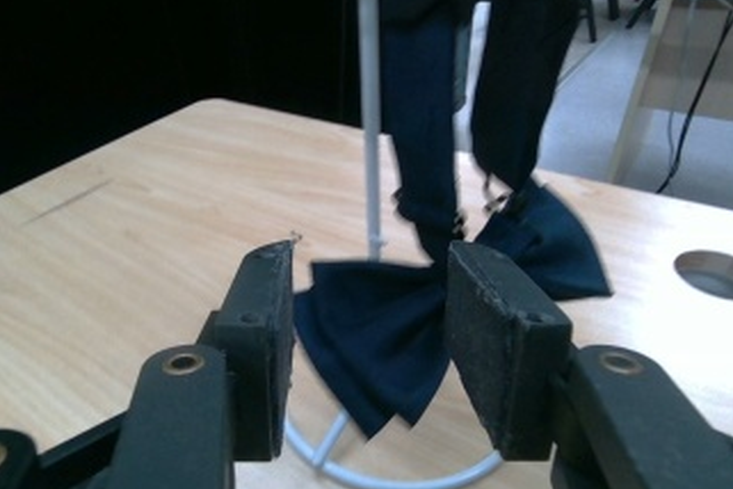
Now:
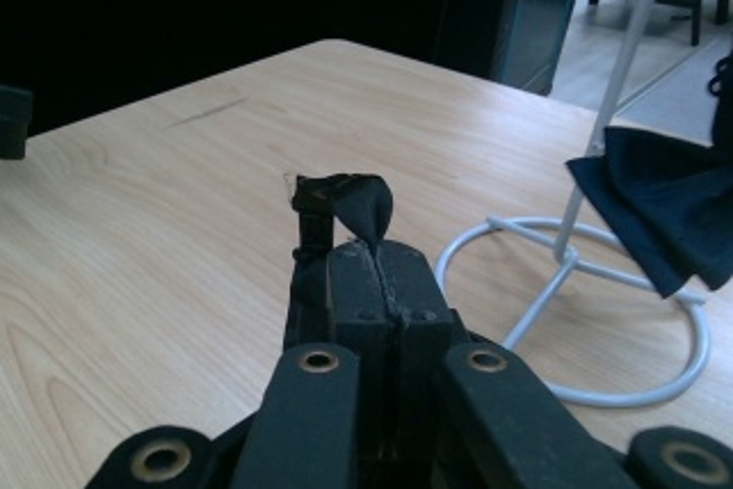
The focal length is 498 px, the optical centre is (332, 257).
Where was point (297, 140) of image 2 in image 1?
[156, 222]
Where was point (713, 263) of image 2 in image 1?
[410, 399]
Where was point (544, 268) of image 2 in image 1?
hidden
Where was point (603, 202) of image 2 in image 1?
[312, 342]
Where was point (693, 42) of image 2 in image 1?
[591, 39]
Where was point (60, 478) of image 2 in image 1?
out of view
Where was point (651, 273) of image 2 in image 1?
[357, 416]
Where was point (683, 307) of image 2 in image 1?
hidden
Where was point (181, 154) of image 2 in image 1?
[33, 254]
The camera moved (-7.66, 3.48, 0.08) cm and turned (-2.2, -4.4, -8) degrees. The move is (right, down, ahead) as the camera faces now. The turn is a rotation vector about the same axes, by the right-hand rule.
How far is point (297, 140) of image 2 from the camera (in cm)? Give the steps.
In image 1: (156, 222)
Lens distortion: small
Without the rotation = (156, 222) rotated by (2.2, 4.4, 8) degrees = (205, 183)
Parallax in x = 205 - 297 = -92 px
Pixels from centre = 205 - 332 = -127 px
Depth = (focal length * move right - pixels from centre * move ahead) / parallax = (498 * (-7.66) - (-127) * 0.08) / (-92) = (-3814.68 - (-10.16)) / (-92) = -3804.52 / (-92) = 41.4 cm
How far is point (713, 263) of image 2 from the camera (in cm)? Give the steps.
In image 1: (410, 399)
Lens distortion: small
Without the rotation = (410, 399) rotated by (2.2, 4.4, 8) degrees = (429, 392)
Parallax in x = 429 - 713 = -284 px
Pixels from centre = 429 - 332 = 97 px
Depth = (focal length * move right - pixels from centre * move ahead) / parallax = (498 * (-7.66) - 97 * 0.08) / (-284) = (-3814.68 - 7.76) / (-284) = -3822.44 / (-284) = 13.5 cm
